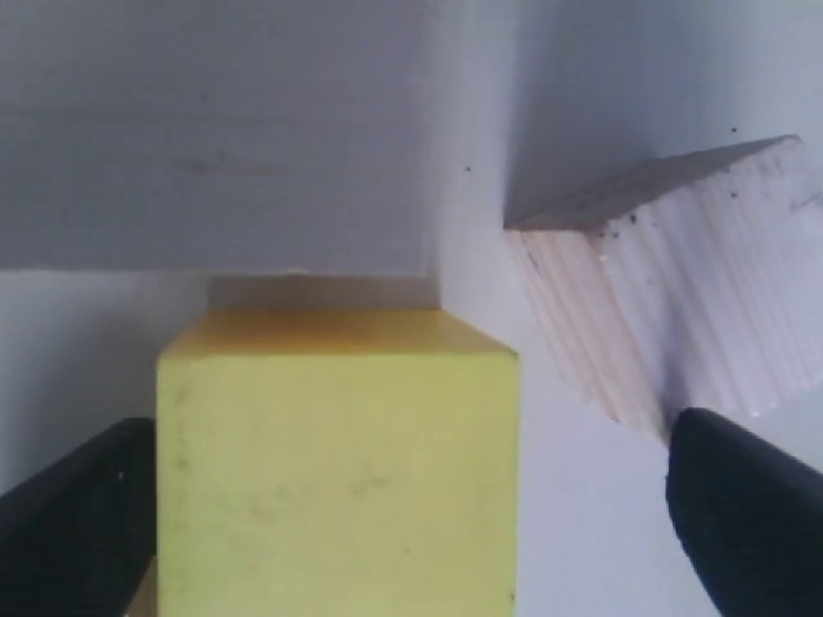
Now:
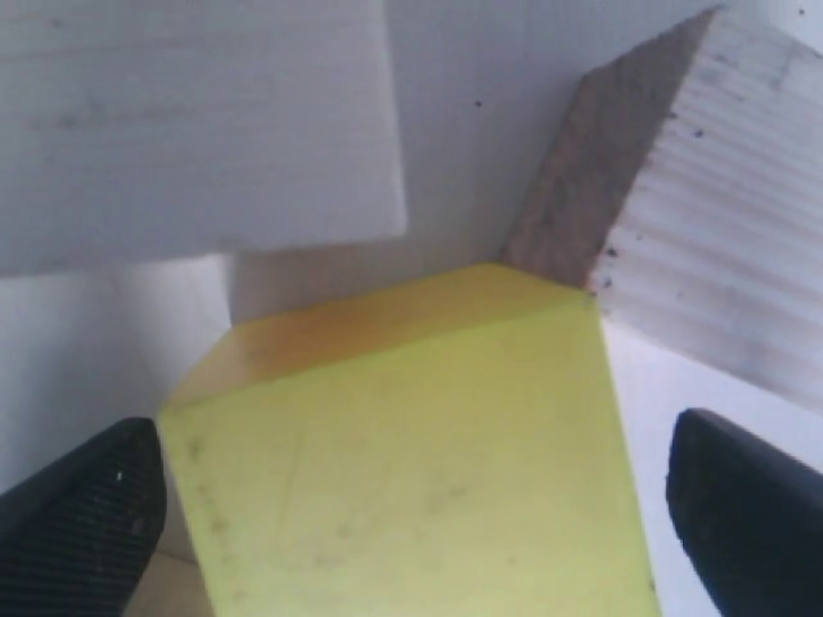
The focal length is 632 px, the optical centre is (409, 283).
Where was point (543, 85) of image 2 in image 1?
[528, 164]
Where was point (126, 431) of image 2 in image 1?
on the gripper
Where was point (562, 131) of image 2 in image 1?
[540, 204]
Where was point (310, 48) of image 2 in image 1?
[393, 146]
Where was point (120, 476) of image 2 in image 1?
on the gripper
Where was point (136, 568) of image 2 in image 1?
on the gripper
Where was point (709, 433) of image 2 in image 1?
on the gripper
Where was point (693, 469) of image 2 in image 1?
on the gripper
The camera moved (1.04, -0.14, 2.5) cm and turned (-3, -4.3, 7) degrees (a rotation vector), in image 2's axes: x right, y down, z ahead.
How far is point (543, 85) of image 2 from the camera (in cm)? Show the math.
Same point in image 1: (528, 164)
Lens distortion: small
Corrected for the turn = (528, 164) rotated by (3, 4.3, -7) degrees = (562, 110)
Parallax in y = 110 - 85 = 25 px
Pixels from centre = 110 - 283 = -173 px
Depth = (focal length · move down - pixels from centre · move ahead) / parallax = (632 · (-0.14) - (-173) · 2.5) / 25 = (-88.48 - (-432.5)) / 25 = 344.02 / 25 = 13.8 cm
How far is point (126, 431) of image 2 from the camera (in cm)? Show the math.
Same point in image 1: it moves with the camera, so can't triangulate
Depth by eye ≈ 10.8 cm
